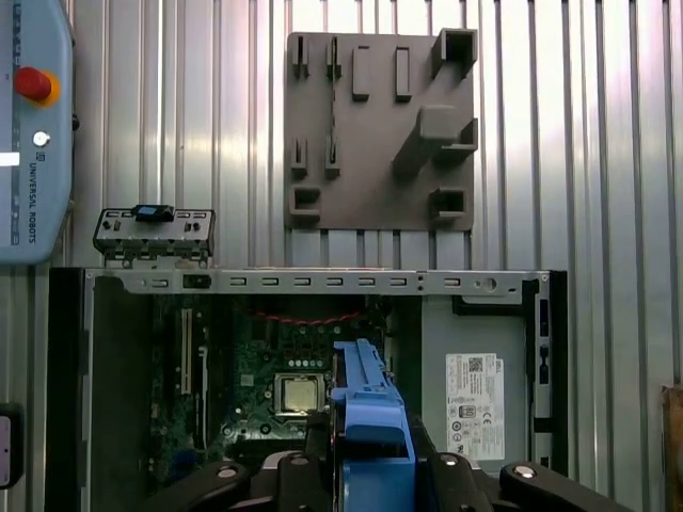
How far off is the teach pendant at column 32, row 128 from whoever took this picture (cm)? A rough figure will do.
Maybe 41 cm.
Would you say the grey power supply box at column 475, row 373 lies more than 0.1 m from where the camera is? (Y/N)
Y
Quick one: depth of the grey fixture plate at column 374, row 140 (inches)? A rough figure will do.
Approximately 18 in.
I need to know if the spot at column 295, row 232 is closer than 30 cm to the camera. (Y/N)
N
